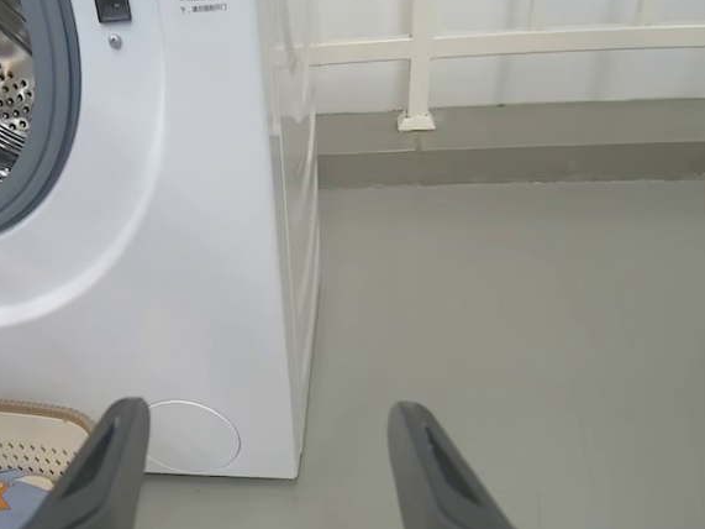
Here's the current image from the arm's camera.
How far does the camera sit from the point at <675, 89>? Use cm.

129.3

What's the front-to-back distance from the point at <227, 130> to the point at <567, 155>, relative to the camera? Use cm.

74.8

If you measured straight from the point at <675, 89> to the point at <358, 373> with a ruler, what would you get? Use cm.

93.2

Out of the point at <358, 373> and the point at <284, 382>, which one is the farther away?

point at <358, 373>

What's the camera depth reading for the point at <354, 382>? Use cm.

72.5

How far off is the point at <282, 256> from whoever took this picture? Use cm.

45.4

